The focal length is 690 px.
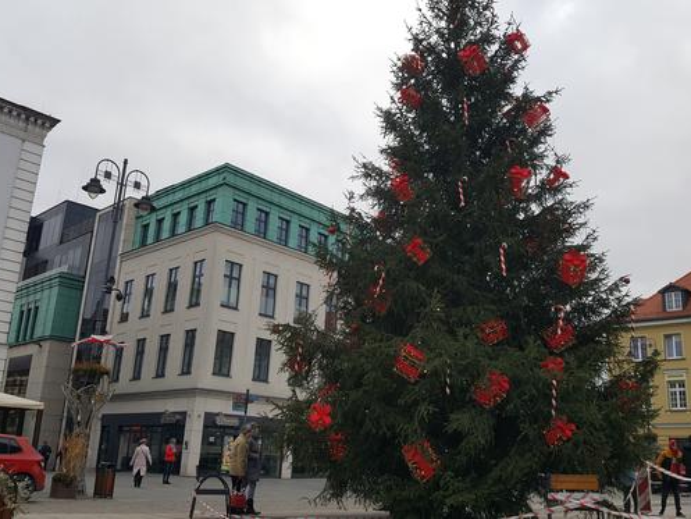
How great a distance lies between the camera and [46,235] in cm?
5244

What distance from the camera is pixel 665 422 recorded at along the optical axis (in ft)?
153

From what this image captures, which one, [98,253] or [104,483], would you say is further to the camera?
[98,253]

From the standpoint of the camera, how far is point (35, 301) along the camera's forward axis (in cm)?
4832

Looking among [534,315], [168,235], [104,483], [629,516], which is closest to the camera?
[629,516]

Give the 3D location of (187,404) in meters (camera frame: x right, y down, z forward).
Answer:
(-8.05, 7.37, 35.69)

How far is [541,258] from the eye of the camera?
1124cm

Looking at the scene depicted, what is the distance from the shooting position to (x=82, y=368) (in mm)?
20895

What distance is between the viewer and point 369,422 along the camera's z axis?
33.4 feet

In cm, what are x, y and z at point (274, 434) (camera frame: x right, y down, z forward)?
(-118, 293, 1166)

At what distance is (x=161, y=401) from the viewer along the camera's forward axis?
37.5 m

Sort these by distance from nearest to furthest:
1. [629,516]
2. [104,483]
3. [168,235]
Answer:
[629,516]
[104,483]
[168,235]

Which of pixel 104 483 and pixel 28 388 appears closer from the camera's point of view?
pixel 104 483

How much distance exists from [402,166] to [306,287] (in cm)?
2998

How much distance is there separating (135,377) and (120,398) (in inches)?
62.2

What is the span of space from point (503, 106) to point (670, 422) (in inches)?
1622

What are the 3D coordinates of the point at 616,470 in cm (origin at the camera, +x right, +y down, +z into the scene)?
(424, 331, 1064)

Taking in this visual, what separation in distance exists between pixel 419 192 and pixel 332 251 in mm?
2026

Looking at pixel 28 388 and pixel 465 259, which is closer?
pixel 465 259

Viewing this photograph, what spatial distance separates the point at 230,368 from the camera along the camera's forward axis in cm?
3722

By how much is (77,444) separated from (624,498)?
13553 millimetres

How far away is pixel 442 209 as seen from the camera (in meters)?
11.6

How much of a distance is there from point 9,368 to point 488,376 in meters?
46.8
